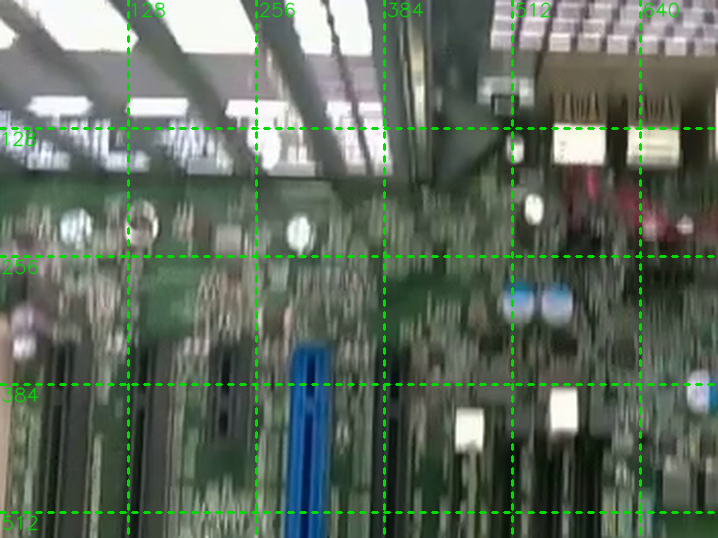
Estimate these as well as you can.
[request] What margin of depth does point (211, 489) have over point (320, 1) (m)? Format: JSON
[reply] {"estimate_m": 0.078}
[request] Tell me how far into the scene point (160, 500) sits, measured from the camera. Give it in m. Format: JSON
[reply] {"estimate_m": 0.202}
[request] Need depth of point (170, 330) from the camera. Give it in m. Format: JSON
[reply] {"estimate_m": 0.211}
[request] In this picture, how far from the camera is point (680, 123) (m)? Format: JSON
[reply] {"estimate_m": 0.196}
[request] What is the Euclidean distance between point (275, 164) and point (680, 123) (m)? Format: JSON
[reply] {"estimate_m": 0.100}
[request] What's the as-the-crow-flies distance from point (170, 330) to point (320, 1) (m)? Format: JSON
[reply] {"estimate_m": 0.111}
